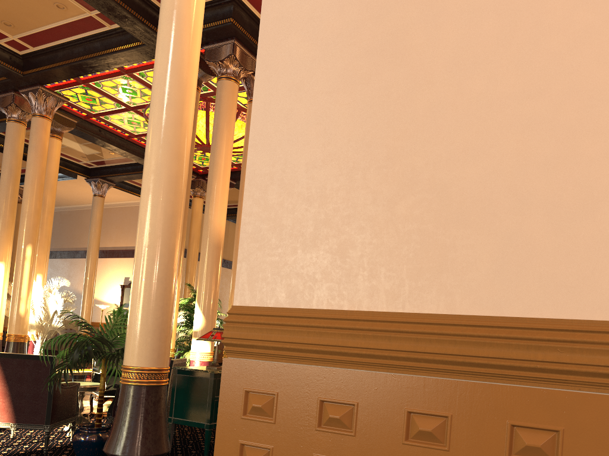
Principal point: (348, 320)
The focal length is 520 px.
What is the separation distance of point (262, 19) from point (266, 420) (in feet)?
5.14

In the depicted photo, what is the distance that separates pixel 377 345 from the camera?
1706 mm

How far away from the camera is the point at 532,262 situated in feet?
5.04

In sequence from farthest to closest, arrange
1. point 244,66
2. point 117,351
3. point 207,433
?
1. point 244,66
2. point 207,433
3. point 117,351

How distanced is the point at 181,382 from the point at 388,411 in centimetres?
395

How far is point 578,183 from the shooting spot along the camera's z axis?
1498 mm

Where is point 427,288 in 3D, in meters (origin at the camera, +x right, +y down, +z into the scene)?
(0.27, -0.10, 1.67)

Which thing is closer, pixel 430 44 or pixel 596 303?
pixel 596 303

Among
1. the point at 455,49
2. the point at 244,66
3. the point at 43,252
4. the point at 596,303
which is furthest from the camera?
the point at 43,252

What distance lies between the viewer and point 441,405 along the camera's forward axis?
1604 mm

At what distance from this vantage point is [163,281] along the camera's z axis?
4.12 metres

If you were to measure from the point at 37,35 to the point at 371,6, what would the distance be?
987 cm

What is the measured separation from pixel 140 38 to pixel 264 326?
8.50m

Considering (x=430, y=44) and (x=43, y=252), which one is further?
(x=43, y=252)

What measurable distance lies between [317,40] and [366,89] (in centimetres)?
31

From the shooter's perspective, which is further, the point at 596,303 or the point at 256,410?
the point at 256,410

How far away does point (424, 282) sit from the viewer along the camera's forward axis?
5.50ft

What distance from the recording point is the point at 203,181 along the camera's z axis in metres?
15.8

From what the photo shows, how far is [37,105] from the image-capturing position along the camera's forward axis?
1041 cm

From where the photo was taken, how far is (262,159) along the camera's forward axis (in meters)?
2.00

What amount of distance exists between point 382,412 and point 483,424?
1.07 feet

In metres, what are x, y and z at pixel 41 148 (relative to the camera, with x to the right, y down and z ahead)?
(-6.20, -3.48, 10.48)

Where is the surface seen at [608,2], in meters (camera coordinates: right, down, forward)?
(0.75, -0.92, 1.50)
